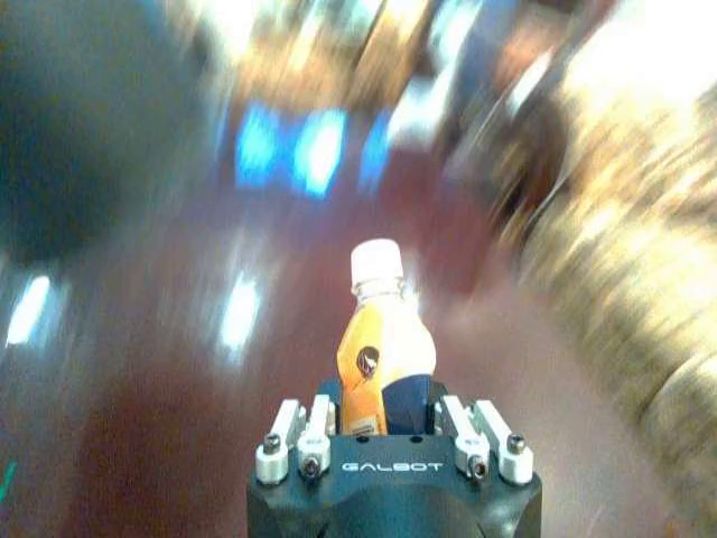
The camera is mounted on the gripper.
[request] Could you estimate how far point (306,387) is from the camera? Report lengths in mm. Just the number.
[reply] 435
